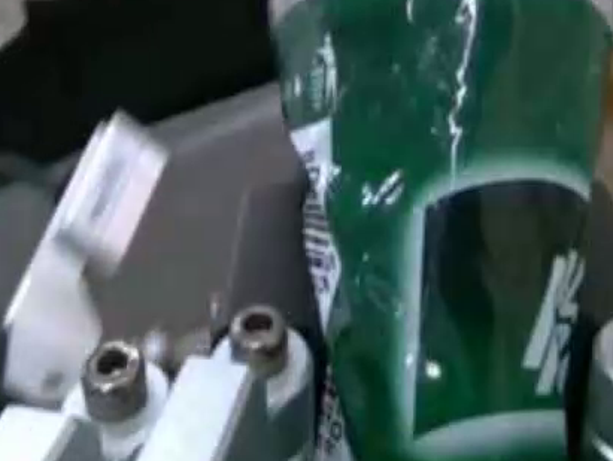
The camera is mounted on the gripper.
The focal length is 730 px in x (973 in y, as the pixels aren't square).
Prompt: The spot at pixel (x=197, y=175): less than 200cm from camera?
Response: yes

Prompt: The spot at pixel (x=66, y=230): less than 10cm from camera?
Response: no

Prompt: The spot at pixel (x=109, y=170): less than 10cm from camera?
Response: no

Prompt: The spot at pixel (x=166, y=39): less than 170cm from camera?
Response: yes

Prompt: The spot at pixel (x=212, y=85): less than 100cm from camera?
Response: yes

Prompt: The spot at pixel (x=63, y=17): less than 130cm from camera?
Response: yes

